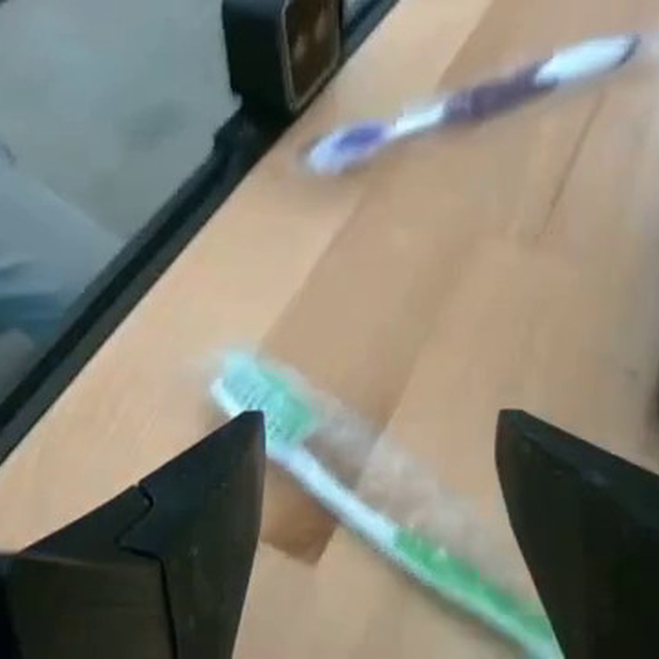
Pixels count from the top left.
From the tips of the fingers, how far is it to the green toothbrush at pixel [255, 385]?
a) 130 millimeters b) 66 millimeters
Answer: b)
